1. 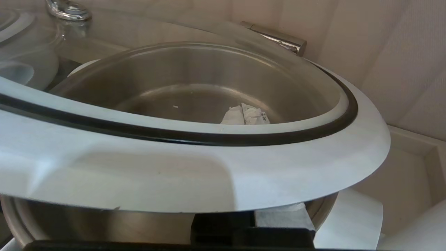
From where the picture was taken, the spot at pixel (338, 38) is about 32 cm away.
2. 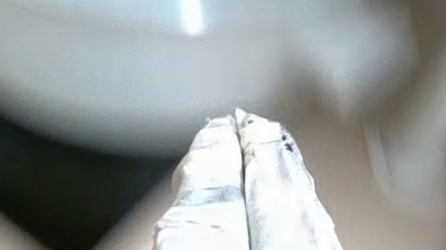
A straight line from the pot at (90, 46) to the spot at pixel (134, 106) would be 5 cm long.
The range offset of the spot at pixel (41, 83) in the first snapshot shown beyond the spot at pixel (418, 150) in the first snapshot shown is 7 cm.
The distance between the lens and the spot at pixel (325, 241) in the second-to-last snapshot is 17 cm.
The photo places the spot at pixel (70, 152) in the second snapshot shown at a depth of 32 cm.
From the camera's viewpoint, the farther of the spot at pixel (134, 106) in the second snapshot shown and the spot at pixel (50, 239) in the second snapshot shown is the spot at pixel (134, 106) in the second snapshot shown.
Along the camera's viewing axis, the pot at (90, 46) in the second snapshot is 30 cm out.
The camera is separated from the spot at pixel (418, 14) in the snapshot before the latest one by 26 cm.
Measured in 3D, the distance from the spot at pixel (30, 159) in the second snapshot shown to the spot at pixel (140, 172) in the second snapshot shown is 6 cm.
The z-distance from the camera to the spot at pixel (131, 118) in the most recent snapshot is 34 cm.
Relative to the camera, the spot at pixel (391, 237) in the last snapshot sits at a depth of 32 cm.
